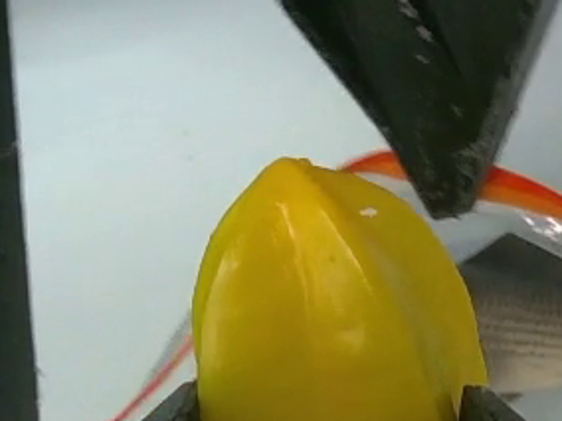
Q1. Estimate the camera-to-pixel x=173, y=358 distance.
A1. around 41.7 cm

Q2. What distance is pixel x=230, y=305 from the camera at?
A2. around 13.6 cm

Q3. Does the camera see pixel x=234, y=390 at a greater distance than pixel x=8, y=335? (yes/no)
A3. no

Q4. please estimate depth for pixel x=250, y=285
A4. around 13.5 cm

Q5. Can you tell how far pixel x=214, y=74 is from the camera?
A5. around 46.7 cm

